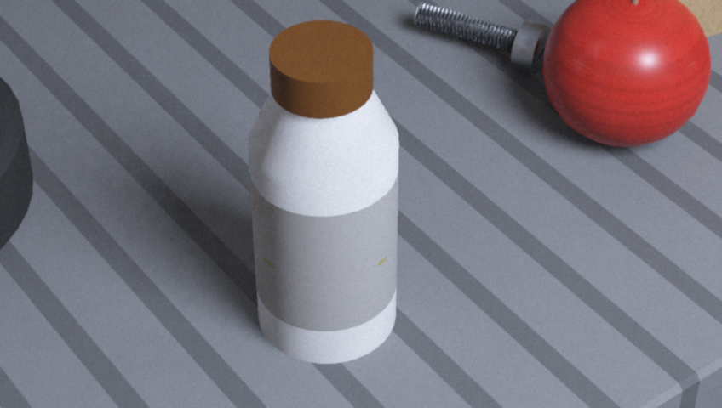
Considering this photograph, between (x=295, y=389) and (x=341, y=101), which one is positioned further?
(x=295, y=389)

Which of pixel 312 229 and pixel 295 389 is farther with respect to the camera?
pixel 295 389

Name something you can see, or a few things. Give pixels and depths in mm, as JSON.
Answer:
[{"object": "bottle", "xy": [324, 197], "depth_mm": 477}]

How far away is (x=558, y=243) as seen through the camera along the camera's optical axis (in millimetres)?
566

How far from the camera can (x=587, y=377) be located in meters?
0.520

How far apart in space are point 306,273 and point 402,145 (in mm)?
120

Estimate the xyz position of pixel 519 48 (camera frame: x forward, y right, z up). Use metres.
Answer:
(0.627, 0.061, 0.060)

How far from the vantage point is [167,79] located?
63.6 centimetres

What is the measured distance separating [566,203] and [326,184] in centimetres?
13.6

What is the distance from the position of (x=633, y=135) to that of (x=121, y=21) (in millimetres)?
216

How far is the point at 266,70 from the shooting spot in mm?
640

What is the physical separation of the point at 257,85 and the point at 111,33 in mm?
69

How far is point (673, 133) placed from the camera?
59.3 cm

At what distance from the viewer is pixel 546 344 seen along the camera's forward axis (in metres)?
0.531

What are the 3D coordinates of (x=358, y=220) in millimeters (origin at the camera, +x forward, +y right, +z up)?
(486, -1, -5)

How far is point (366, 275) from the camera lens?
19.84 inches

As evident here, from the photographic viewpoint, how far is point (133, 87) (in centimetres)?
63.2

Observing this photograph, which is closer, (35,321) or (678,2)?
(35,321)
